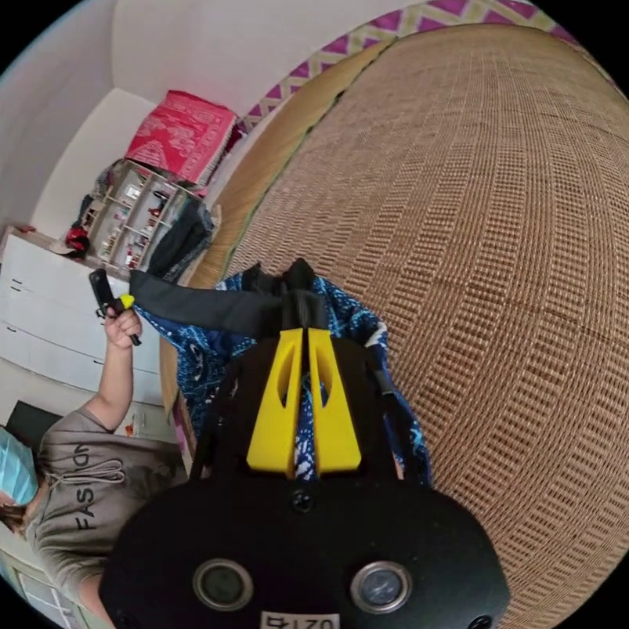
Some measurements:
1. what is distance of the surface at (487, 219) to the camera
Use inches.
8.1 inches
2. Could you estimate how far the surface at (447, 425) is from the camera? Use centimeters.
17.2 centimeters
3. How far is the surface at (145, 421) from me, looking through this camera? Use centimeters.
222.1 centimeters
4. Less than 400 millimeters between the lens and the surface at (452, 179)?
Yes
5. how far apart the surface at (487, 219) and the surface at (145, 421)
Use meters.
3.534 meters
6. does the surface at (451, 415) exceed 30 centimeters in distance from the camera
No
